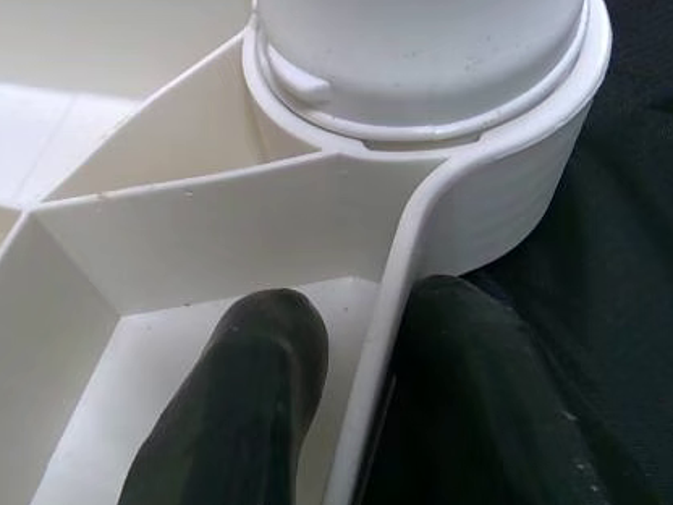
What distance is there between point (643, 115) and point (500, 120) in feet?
0.19

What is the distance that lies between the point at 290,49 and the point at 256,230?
30 millimetres

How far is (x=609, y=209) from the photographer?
12.4 cm

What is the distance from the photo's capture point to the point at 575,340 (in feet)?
0.36

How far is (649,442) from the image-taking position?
0.10 meters

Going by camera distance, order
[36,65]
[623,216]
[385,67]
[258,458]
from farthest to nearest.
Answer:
[36,65], [623,216], [385,67], [258,458]

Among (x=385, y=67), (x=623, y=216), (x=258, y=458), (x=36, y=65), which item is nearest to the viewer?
(x=258, y=458)

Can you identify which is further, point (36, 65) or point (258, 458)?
point (36, 65)

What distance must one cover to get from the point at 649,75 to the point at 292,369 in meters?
0.11

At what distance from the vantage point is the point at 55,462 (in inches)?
4.65

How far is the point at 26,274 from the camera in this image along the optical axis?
0.11 m

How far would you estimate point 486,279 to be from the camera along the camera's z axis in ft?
0.40

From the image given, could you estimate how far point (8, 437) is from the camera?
110mm

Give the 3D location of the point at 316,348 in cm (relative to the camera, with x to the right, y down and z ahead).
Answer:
(-0.2, 1.2, 8.1)

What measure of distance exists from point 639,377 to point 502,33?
0.190 feet

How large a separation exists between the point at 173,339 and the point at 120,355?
1.2 centimetres

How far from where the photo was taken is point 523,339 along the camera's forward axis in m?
0.07

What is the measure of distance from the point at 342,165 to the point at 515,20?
29mm

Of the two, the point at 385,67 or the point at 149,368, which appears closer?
the point at 385,67

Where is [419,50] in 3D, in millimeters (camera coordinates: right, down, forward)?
(11, -26, 85)

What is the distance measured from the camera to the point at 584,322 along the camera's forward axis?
0.11 meters

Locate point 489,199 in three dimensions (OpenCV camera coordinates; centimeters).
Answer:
(2.3, -0.8, 9.9)

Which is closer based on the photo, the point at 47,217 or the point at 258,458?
the point at 258,458
